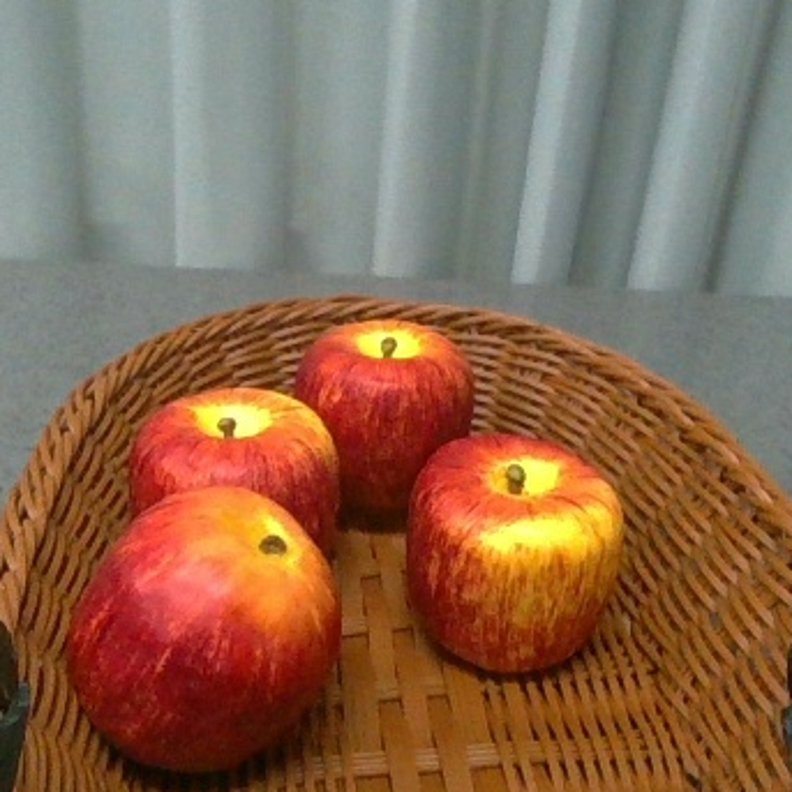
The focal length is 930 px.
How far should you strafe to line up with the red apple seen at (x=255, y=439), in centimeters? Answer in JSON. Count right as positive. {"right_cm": -2.4}
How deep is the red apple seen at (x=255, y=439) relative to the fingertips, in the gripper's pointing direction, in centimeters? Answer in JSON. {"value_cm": 17.8}
